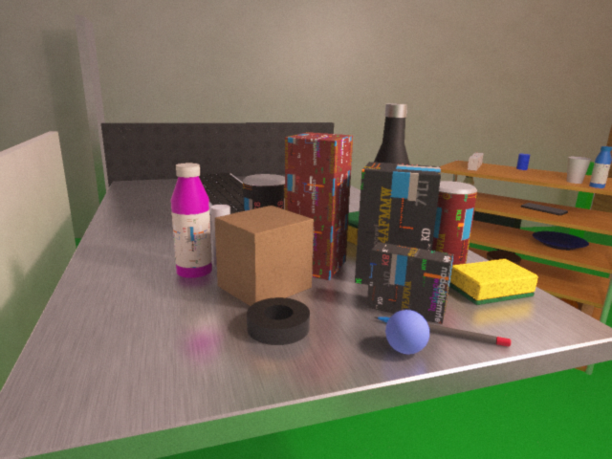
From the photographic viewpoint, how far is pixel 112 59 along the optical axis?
251.8 cm

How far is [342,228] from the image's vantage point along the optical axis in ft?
2.007

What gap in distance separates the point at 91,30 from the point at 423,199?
2232mm

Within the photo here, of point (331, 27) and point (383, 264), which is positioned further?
point (331, 27)

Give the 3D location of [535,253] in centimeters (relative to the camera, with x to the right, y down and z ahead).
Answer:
(85.1, 9.1, 159.3)

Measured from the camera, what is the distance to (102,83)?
8.369ft

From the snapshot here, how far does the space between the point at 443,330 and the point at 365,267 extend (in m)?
0.142

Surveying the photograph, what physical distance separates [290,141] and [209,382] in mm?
309

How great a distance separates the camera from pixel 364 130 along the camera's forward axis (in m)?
2.862

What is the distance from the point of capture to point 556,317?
0.505 meters

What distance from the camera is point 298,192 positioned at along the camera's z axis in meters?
0.568

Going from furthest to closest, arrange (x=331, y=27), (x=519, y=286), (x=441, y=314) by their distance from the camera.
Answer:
(x=331, y=27) → (x=519, y=286) → (x=441, y=314)

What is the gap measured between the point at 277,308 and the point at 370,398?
14.6 cm

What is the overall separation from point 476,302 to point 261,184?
348 mm

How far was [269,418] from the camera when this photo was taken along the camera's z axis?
358 mm

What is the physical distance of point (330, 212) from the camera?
1.833 feet

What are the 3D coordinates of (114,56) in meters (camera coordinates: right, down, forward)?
(-1.124, -1.012, 2.515)

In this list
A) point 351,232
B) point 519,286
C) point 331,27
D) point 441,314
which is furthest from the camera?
point 331,27

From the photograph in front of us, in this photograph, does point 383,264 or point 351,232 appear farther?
point 351,232

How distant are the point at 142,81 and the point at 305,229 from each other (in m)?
2.437

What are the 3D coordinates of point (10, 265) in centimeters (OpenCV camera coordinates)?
(-49.4, 6.0, 71.6)

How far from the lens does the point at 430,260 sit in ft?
1.540

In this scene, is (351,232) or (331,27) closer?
(351,232)
